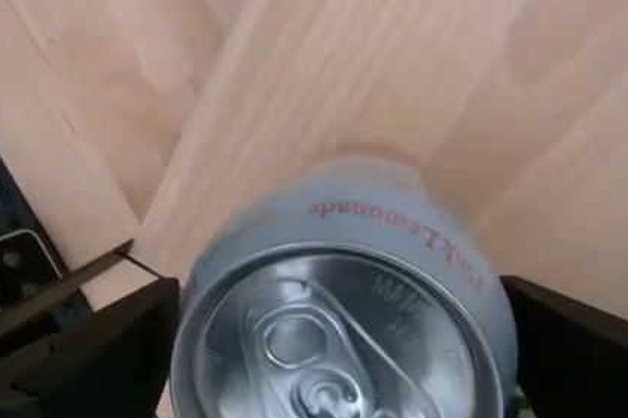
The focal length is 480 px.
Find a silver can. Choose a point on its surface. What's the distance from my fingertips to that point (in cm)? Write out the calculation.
Where the fingertips would meet: pixel (345, 292), depth ≈ 10.9 cm
Silver can: pixel (344, 335), depth ≈ 8.4 cm
Forward = object depth − fingertip depth = 8.4 − 10.9 = -2.5 cm
Right of the fingertips ≈ -0.2 cm
Down from the fingertips ≈ 0.3 cm
Distance = √(forward² + right² + down²) = √((-2.5)² + (-0.2)² + 0.3²) = 2.5 cm
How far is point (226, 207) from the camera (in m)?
0.201
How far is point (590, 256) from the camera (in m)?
0.178
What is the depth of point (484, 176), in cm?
18.0
